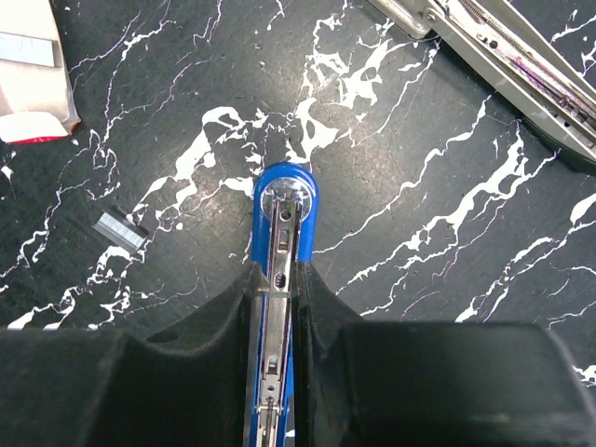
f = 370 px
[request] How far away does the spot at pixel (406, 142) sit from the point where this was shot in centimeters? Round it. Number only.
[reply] 21
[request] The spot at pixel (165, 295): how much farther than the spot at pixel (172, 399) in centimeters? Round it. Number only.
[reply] 19
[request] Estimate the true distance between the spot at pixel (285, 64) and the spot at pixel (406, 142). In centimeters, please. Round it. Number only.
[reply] 8
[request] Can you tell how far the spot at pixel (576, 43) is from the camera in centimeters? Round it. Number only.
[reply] 20
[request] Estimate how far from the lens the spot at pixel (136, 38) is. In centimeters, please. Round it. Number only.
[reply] 19
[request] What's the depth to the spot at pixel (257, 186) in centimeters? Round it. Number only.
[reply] 20
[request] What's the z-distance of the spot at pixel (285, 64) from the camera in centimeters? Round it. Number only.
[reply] 20
